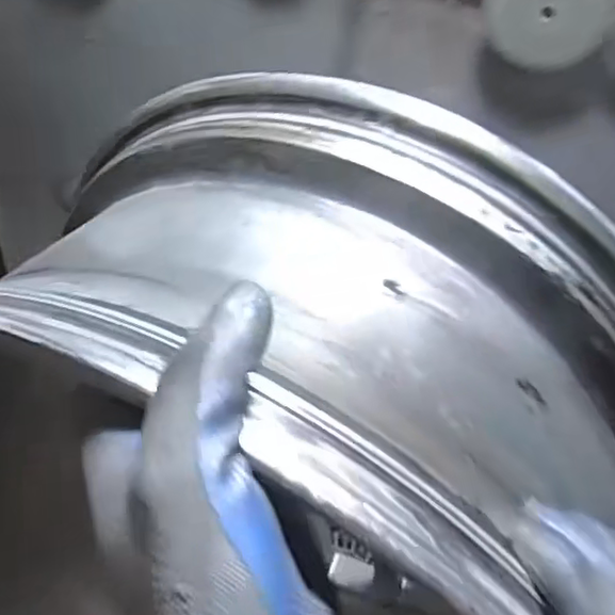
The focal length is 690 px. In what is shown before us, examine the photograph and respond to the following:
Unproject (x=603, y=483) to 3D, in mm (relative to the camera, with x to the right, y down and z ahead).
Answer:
(149, 87, 353)

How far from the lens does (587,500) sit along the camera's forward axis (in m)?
0.33

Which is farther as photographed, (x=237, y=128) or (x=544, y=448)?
(x=237, y=128)

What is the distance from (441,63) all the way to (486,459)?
1.906 feet

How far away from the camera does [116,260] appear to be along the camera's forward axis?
1.096 ft

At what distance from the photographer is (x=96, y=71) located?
32.62 inches

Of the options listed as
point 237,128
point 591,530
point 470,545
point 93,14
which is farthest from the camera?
point 93,14

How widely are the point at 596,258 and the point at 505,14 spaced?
421 mm

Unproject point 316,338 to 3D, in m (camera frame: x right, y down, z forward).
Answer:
(0.004, 0.012, 0.292)

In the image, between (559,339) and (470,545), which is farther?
(559,339)

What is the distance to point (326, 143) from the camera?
373mm

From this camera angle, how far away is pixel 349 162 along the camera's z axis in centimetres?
36.7

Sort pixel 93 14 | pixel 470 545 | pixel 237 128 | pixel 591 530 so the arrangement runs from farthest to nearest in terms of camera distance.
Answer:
1. pixel 93 14
2. pixel 237 128
3. pixel 591 530
4. pixel 470 545

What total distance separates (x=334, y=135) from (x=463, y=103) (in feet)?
1.51

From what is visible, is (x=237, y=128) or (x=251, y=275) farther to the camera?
(x=237, y=128)

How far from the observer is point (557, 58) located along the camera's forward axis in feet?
2.24

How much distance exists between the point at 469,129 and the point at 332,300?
136 mm

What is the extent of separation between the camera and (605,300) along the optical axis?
1.195 feet

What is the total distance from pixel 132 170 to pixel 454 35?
1.491ft

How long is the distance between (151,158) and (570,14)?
0.48m

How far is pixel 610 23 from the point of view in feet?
2.12

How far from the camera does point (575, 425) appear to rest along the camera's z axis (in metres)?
0.34

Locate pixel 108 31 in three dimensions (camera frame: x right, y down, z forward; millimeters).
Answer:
(-238, -331, 792)
